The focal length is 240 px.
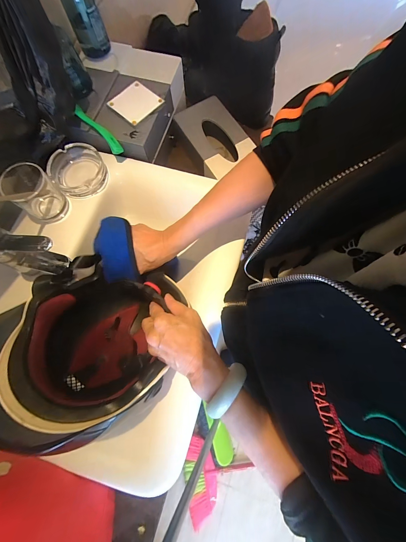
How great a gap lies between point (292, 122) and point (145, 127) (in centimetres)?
33.3

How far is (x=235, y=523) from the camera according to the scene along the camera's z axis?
964 millimetres

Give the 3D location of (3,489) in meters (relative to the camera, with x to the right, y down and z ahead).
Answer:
(-0.236, 0.258, 0.282)

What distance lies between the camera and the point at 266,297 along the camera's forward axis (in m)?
0.19

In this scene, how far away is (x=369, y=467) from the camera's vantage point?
0.425 ft

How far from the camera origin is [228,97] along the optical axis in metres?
0.58

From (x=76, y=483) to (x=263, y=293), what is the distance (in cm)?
39.8

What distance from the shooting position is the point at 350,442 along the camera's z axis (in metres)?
0.14

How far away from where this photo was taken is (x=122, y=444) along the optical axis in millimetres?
384

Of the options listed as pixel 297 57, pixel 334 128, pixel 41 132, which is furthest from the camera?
pixel 297 57

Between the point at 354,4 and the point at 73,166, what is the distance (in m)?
1.71

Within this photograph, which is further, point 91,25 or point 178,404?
point 91,25

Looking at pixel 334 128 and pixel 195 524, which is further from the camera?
pixel 195 524

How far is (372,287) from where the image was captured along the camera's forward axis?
0.428ft

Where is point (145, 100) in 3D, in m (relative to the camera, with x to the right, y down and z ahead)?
(-0.117, -0.347, 0.487)

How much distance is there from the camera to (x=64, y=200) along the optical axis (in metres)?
0.47

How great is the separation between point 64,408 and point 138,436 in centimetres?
17.1

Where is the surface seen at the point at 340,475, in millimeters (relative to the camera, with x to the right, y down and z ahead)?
(82, 121, 141)

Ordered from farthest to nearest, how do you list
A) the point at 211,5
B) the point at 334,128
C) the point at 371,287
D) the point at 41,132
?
the point at 211,5
the point at 41,132
the point at 334,128
the point at 371,287

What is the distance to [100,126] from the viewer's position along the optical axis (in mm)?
472

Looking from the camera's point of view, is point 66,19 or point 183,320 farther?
point 66,19

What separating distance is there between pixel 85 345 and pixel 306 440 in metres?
0.35

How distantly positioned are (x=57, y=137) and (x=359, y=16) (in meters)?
1.75
